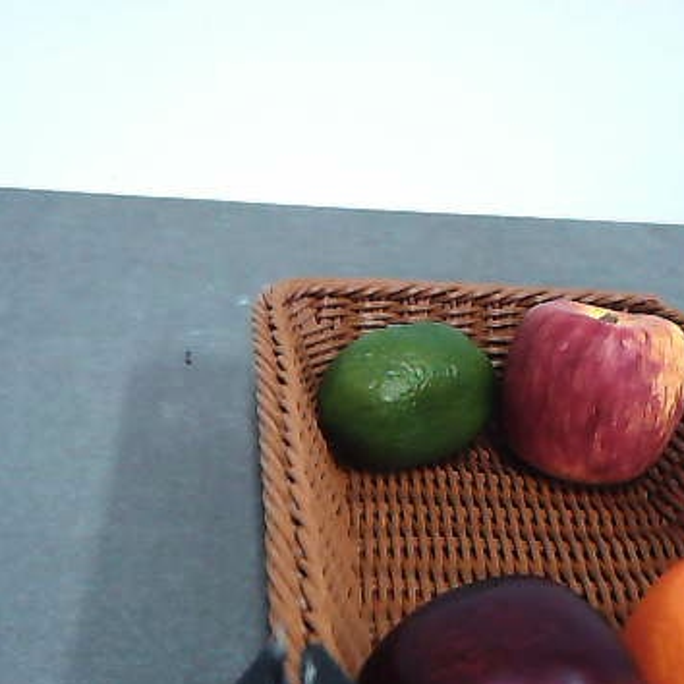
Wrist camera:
Does the red-yellow apple @ 596,377 stretch wider than 0.04 m? yes
Does a 0.03 m opening suffice to grasp the green fruit @ 406,395 across its width? no
